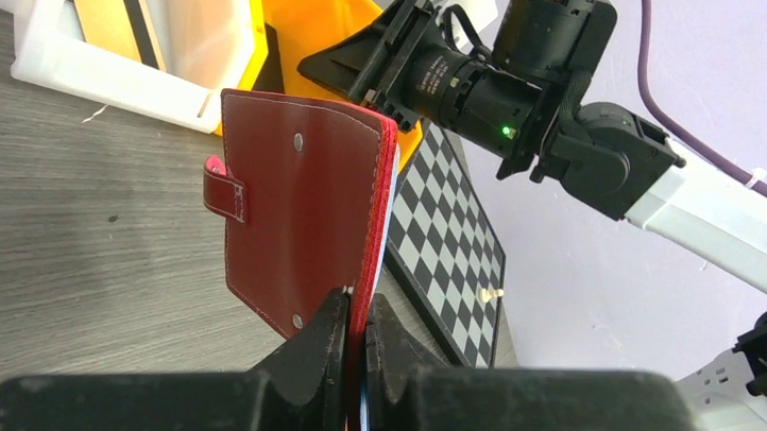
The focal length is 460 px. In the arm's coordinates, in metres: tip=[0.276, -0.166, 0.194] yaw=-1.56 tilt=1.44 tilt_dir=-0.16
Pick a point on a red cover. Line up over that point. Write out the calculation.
Red cover: pixel (301, 195)
Going straight down, the gripper lands at: (88, 371)
Error right in the picture ≈ -0.020 m (as if seen from straight overhead; perspective puts the point's pixel right of the landing spot)
Error up in the picture ≈ 0.032 m
Picture right, in the arm's axes = (cos(yaw), sin(yaw)) = (cos(-1.56), sin(-1.56)) = (0.011, -1.000)
Picture up, in the arm's axes = (-sin(yaw), cos(yaw)) = (1.000, 0.011)
Move = error right × picture right + error up × picture up = -0.020 × (0.011, -1.000) + 0.032 × (1.000, 0.011) = (0.032, 0.020) m
New position = tip + move = (0.276, -0.166) + (0.032, 0.020) = (0.308, -0.146) m
Length of the move = √(0.032² + 0.020²) = 0.038 m
Lined up before the move (within 0.02 m)? 0.038 ≥ 0.02, so no
